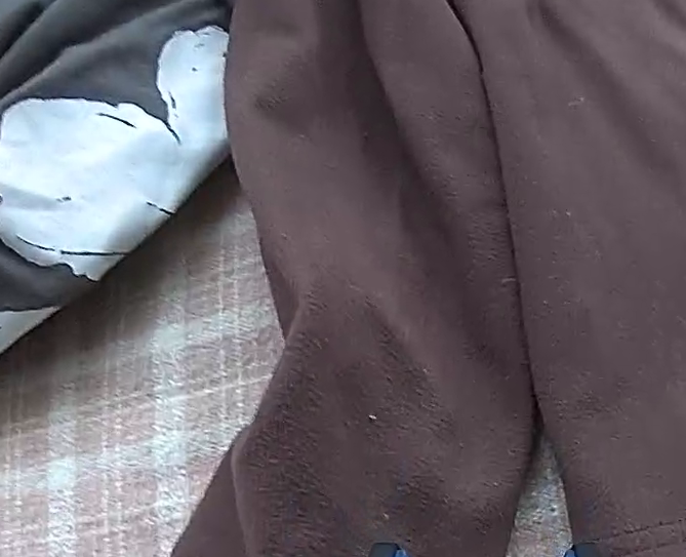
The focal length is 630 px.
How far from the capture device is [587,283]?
0.558ft

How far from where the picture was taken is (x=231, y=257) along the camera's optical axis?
203 mm

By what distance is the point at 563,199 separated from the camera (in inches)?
7.20

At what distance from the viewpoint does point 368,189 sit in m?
0.186

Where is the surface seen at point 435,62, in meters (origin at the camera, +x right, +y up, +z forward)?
(0.028, 0.074, 0.204)

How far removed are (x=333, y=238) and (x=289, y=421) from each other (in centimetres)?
5.4

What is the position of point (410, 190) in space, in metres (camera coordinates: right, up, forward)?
(0.020, 0.026, 0.188)

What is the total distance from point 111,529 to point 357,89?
6.10 inches

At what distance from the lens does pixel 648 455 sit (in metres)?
0.145

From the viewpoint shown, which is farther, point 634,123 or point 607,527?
point 634,123

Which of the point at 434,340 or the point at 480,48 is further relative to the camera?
the point at 480,48

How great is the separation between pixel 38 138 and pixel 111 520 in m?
0.123

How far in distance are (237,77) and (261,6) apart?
3.7cm

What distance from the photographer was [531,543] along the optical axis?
0.147 meters

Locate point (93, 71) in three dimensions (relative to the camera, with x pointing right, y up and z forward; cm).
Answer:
(-9.1, 7.5, 20.5)

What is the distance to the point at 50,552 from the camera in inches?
6.69

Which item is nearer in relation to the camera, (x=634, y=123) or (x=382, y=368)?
(x=382, y=368)

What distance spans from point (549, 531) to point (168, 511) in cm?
10.7

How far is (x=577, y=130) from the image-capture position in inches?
7.69

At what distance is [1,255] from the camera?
0.182 meters

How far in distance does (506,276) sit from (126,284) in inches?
4.85
